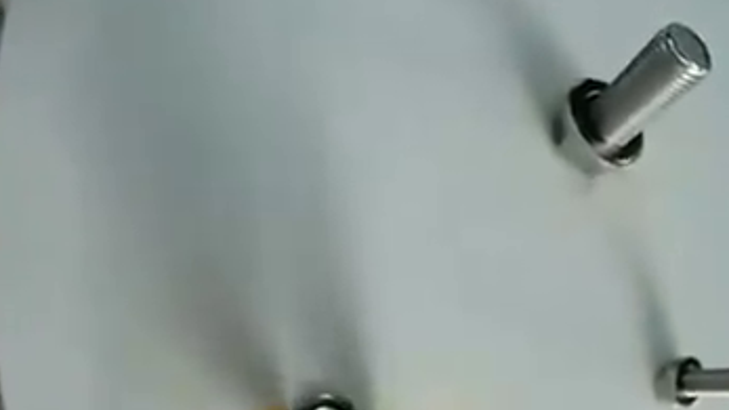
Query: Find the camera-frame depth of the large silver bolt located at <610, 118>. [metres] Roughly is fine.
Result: 0.12
